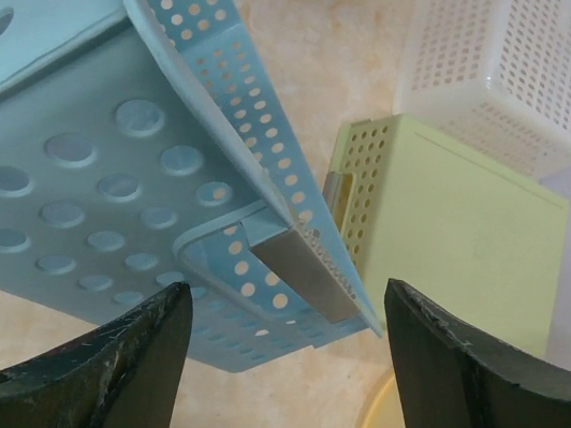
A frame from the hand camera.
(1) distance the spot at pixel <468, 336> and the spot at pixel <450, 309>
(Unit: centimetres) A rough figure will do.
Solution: 37cm.
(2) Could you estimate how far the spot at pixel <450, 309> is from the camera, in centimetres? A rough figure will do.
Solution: 44cm.
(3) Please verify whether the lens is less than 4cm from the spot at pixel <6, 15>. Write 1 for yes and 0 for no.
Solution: 0
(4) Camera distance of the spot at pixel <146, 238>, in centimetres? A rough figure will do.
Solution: 11cm.
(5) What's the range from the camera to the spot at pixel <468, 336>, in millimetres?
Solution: 97mm.
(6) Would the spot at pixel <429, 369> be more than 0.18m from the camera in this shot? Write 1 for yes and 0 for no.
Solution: 0
